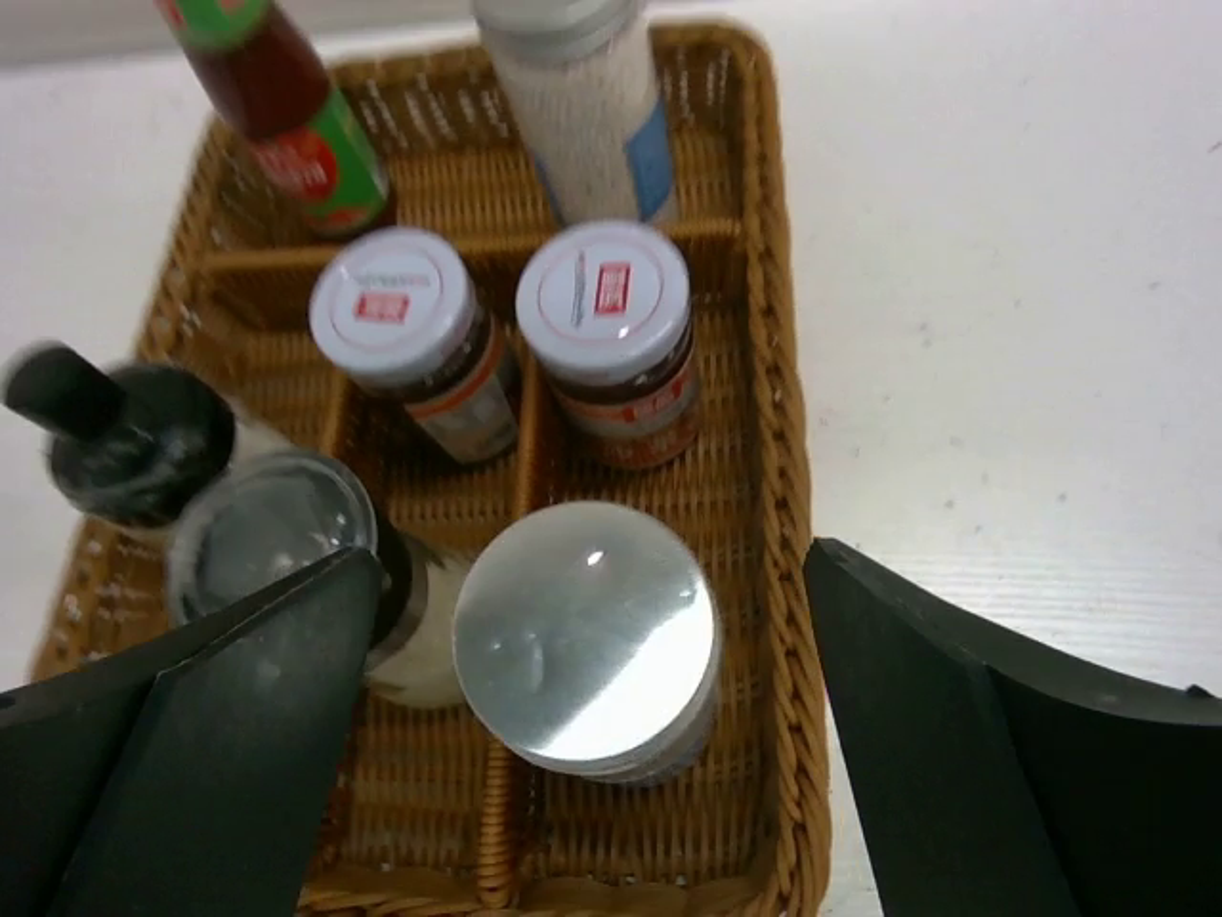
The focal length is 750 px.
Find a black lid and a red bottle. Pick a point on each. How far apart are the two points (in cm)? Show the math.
Black lid: at (58, 390), depth ~ 22.4 cm
Red bottle: at (264, 81), depth ~ 31.4 cm
Difference in the image plane ~ 14.1 cm
Depth difference = 31.4 - 22.4 = 9.0 cm
Straight-line distance = sqrt(difference in the image plane**2 + depth difference**2) = sqrt(14.1**2 + 9.0**2) = 16.7 cm
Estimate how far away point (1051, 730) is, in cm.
6.4
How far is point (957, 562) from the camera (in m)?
0.309
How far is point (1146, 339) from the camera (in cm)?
33.3
